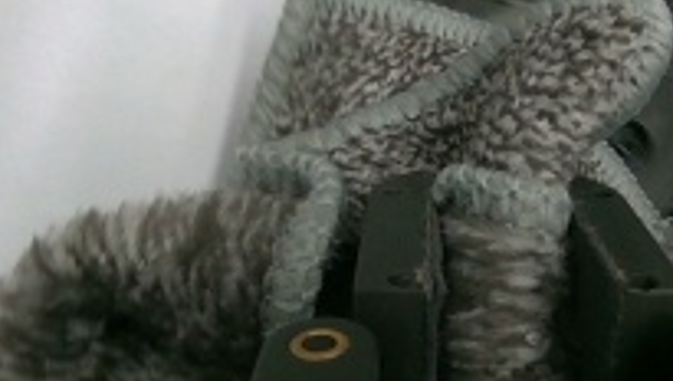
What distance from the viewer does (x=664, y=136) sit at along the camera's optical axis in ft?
0.420

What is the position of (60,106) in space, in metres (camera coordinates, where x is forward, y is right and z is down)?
(0.158, -0.057, -0.018)

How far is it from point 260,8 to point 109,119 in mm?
41

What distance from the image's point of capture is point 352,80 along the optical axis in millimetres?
100

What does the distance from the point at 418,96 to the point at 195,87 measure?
0.078 m

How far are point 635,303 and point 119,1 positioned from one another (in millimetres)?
137

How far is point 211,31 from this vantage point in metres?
0.164

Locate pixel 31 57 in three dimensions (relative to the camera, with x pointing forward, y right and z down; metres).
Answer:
(0.160, -0.064, -0.028)

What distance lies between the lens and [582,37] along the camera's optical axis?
8.2 centimetres

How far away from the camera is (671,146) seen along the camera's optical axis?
5.05 inches

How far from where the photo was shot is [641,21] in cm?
7.9

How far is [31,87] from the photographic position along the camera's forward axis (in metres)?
0.159

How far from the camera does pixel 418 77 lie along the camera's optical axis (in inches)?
3.86

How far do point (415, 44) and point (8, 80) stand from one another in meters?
0.099

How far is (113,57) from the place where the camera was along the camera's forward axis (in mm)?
161

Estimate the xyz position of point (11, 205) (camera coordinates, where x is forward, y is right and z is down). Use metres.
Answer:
(0.151, -0.064, 0.003)

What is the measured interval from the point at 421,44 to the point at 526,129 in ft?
0.081
